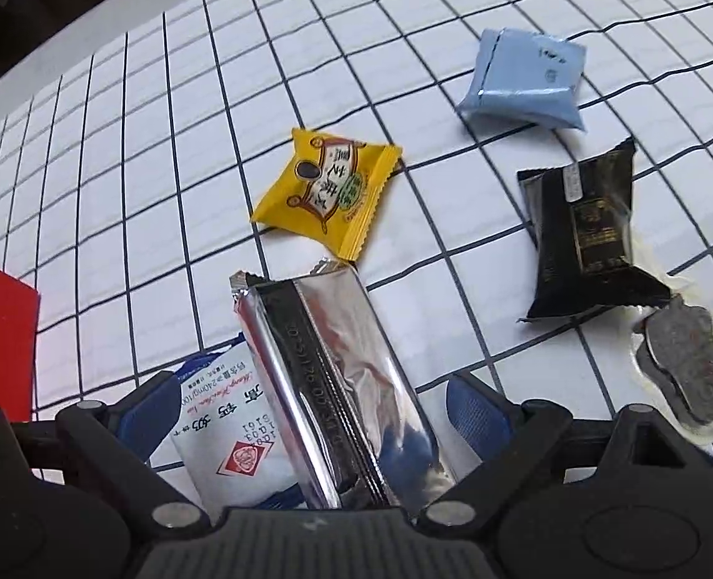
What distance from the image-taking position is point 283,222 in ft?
0.66

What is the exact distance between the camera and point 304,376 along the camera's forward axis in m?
0.15

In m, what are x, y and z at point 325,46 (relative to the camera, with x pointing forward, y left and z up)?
(0.256, 0.017, 0.147)

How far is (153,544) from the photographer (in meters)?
0.05

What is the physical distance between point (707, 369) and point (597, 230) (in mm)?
74

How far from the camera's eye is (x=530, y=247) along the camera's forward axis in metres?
0.18

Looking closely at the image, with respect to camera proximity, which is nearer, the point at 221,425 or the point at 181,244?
the point at 221,425

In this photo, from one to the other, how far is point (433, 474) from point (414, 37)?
229mm

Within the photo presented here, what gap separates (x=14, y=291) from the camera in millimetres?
214

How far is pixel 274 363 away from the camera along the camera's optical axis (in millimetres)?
153

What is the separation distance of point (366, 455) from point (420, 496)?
2.2cm

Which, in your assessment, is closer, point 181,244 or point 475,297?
point 475,297

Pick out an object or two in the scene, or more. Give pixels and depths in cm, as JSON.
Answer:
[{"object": "silver bar", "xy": [339, 387], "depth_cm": 14.9}, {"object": "white sachet", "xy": [229, 450], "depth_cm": 16.3}]

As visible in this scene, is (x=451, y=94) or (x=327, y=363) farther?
(x=451, y=94)

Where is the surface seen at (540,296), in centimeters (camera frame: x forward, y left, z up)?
(15.6, -6.5, -0.3)

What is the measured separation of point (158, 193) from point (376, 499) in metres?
0.20

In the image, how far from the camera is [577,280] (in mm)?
146

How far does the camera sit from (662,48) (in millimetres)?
204
